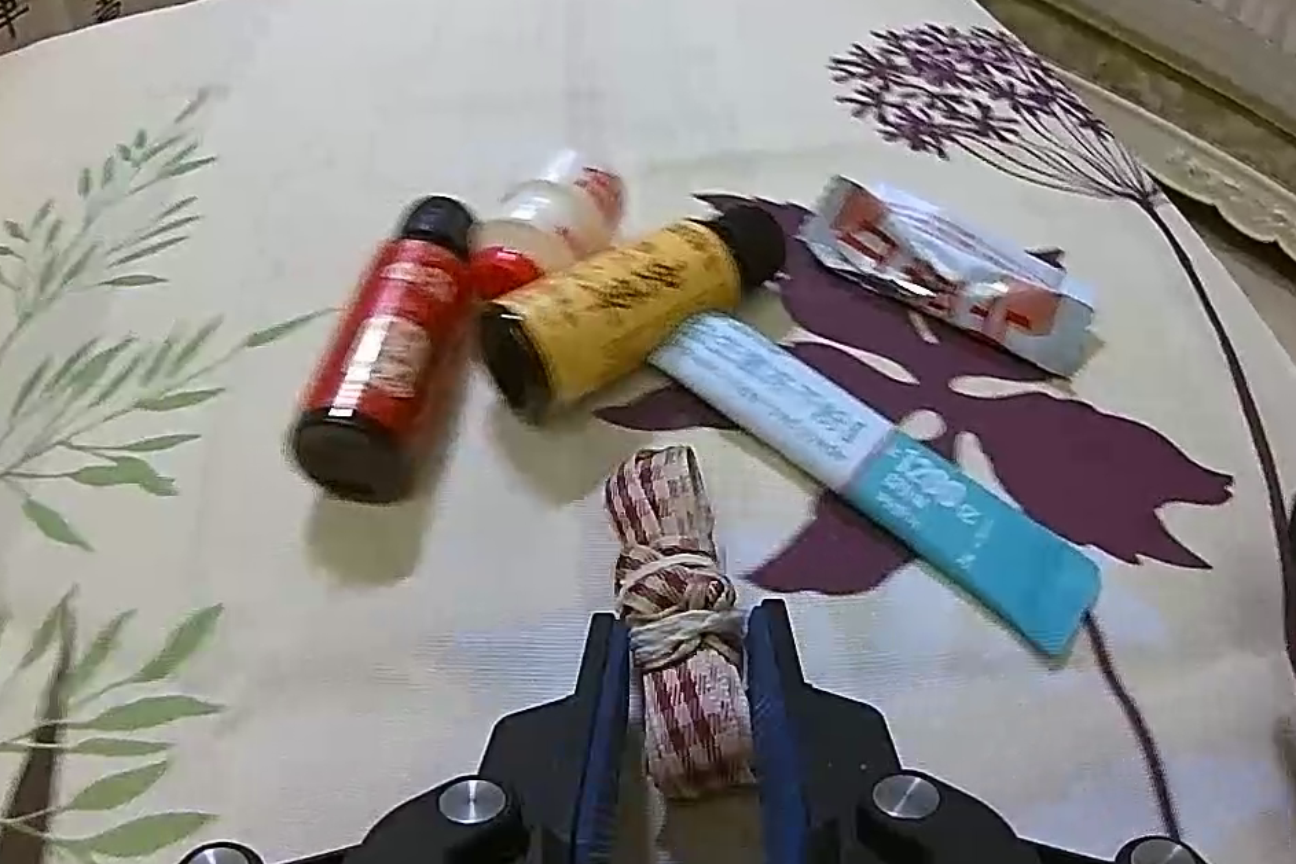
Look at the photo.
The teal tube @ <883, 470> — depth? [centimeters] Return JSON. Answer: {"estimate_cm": 15}
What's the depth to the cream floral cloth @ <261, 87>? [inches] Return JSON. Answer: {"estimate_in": 10}
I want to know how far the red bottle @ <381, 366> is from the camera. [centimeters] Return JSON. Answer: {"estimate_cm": 14}
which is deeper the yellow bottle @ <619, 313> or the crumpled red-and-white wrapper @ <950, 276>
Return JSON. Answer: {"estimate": "crumpled red-and-white wrapper"}
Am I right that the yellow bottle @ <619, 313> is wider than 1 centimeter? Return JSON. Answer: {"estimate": true}
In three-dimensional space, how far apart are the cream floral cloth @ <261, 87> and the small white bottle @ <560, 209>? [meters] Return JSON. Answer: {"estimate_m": 0.16}
